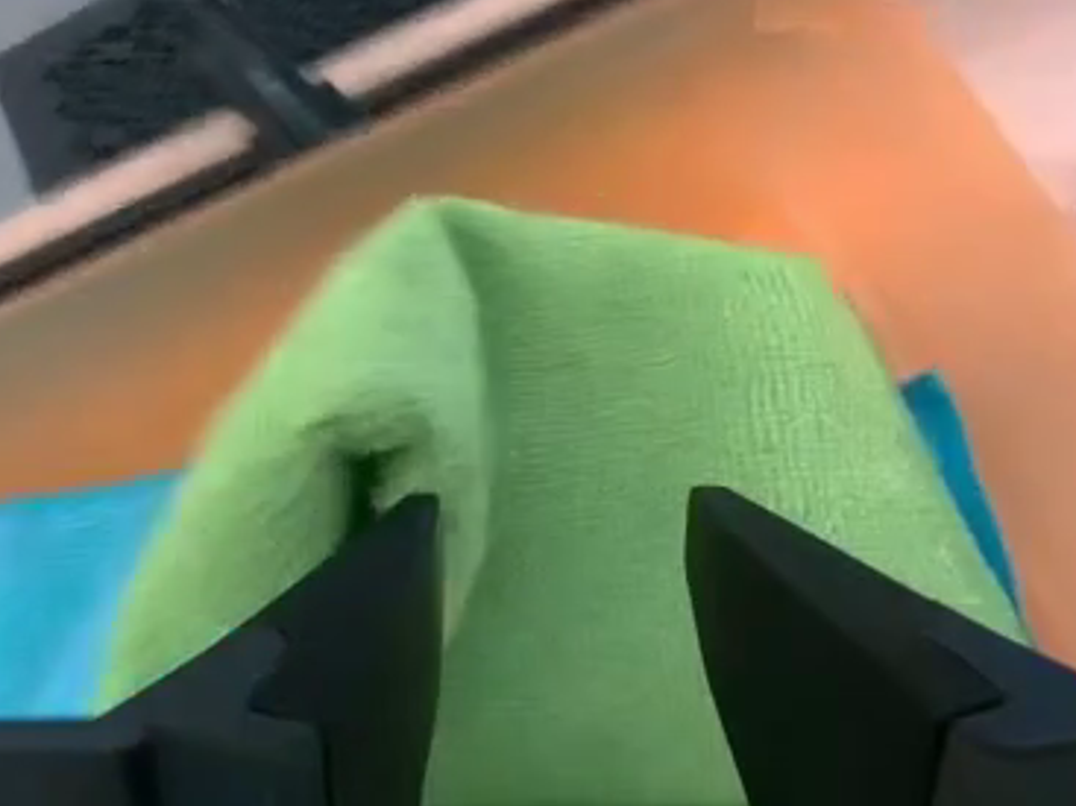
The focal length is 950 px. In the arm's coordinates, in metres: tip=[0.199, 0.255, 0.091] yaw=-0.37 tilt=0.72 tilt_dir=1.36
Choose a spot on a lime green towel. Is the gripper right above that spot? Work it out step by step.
Lime green towel: pixel (584, 388)
Going straight down, the gripper lands at: (577, 586)
Gap right in the image ≈ 0.003 m
Gap up in the image ≈ 0.030 m
Image right, in the arm's axes = (cos(yaw), sin(yaw)) = (cos(-0.37), sin(-0.37)) = (0.932, -0.362)
Image up, in the arm's axes = (-sin(yaw), cos(yaw)) = (0.362, 0.932)
Move = gap right × image right + gap up × image up = 0.003 × (0.932, -0.362) + 0.030 × (0.362, 0.932) = (0.014, 0.027) m
Goal = tip + move = (0.199, 0.255) + (0.014, 0.027) = (0.213, 0.282) m
Length of the move = √(0.014² + 0.027²) = 0.030 m
Lined up (within 0.02 m)? 0.030 ≥ 0.02, so no
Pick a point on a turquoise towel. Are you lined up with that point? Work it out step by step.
Turquoise towel: pixel (42, 596)
Going straight down, the gripper lands at: (577, 586)
Gap right in the image ≈ -0.107 m
Gap up in the image ≈ 0.003 m
Image right, in the arm's axes = (cos(yaw), sin(yaw)) = (cos(-0.37), sin(-0.37)) = (0.932, -0.362)
Image up, in the arm's axes = (-sin(yaw), cos(yaw)) = (0.362, 0.932)
Move = gap right × image right + gap up × image up = -0.107 × (0.932, -0.362) + 0.003 × (0.362, 0.932) = (-0.099, 0.042) m
Goal = tip + move = (0.199, 0.255) + (-0.099, 0.042) = (0.100, 0.297) m
Length of the move = √((-0.099)² + 0.042²) = 0.108 m
Lined up (within 0.02 m)? 0.108 ≥ 0.02, so no
